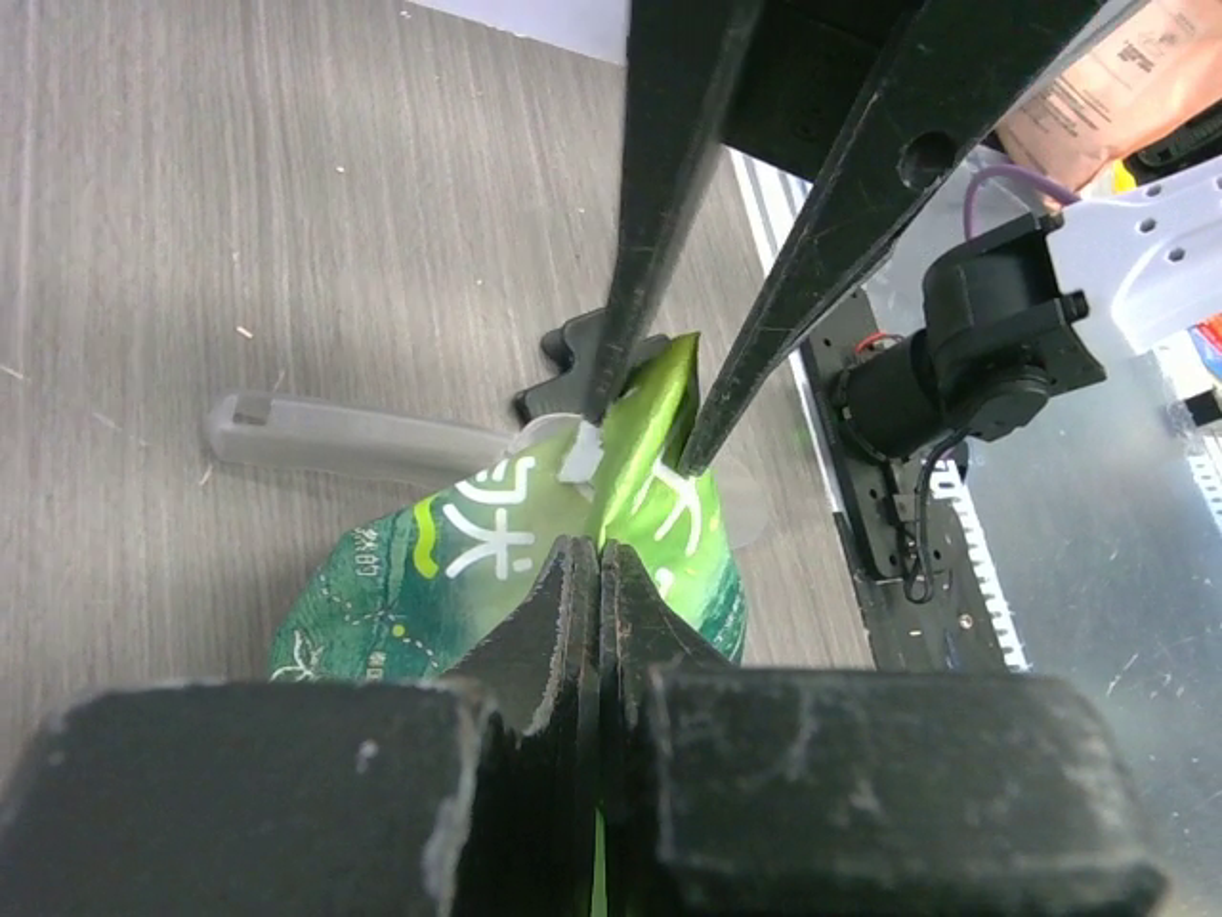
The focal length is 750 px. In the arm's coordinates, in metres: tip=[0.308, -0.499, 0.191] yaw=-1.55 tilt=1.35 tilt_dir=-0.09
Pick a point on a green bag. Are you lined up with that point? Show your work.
Green bag: pixel (413, 587)
Where the gripper would land if lowered straight down: (404, 682)
Error right in the picture ≈ -0.026 m
Error up in the picture ≈ 0.003 m
Picture right, in the arm's axes = (cos(yaw), sin(yaw)) = (cos(-1.55), sin(-1.55)) = (0.021, -1.000)
Picture up, in the arm's axes = (-sin(yaw), cos(yaw)) = (1.000, 0.021)
Move = error right * picture right + error up * picture up = -0.026 * (0.021, -1.000) + 0.003 * (1.000, 0.021) = (0.002, 0.026) m
New position = tip + move = (0.308, -0.499) + (0.002, 0.026) = (0.310, -0.473) m
Distance to move = sqrt(0.002^2 + 0.026^2) = 0.026 m
Lined up (within 0.02 m)? 0.026 >= 0.02, so no
